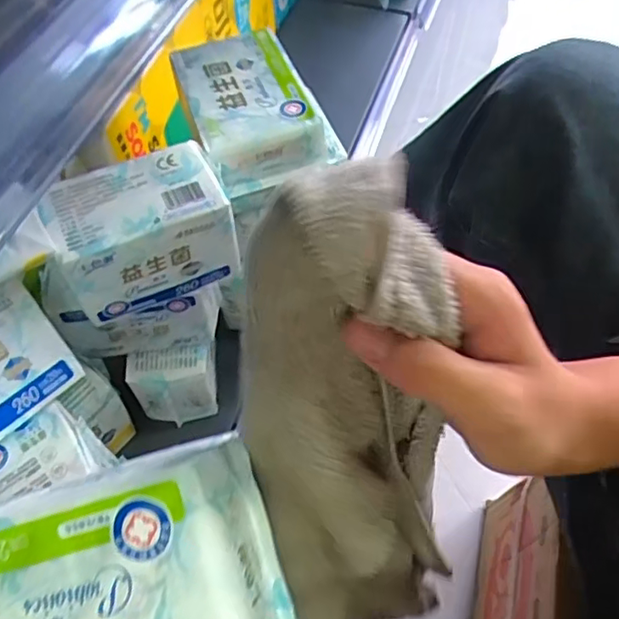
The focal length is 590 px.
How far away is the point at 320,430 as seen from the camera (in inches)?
9.49

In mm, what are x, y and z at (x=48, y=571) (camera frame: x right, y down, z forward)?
(-105, 105, 236)

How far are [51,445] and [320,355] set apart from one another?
31.5 cm

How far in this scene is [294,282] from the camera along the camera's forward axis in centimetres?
21.6

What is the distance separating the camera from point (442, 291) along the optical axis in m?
0.211

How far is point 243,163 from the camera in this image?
1.683 ft

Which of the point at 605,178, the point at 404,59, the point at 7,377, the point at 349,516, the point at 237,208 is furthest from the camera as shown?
the point at 404,59

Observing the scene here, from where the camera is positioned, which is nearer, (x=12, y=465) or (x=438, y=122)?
(x=12, y=465)

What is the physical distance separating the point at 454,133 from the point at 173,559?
462 mm

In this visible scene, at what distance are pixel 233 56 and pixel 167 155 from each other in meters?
0.156

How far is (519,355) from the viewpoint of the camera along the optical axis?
0.750ft

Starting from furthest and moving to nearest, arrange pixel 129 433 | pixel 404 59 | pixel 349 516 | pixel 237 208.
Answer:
1. pixel 404 59
2. pixel 129 433
3. pixel 237 208
4. pixel 349 516

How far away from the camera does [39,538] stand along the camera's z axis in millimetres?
237

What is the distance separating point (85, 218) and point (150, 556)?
0.307 m

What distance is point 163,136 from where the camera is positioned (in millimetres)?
725

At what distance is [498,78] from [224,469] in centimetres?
36.4

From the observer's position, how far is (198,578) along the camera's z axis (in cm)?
22.9

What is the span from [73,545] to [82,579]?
14 mm

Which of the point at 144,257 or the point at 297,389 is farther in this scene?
the point at 144,257

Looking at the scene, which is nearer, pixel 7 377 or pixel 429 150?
pixel 7 377

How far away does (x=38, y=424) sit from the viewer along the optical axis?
1.524 feet

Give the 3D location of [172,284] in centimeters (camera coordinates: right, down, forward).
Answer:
(-12.0, -2.2, 51.4)

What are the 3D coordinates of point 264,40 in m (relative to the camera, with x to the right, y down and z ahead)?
(-0.045, -0.270, 0.591)
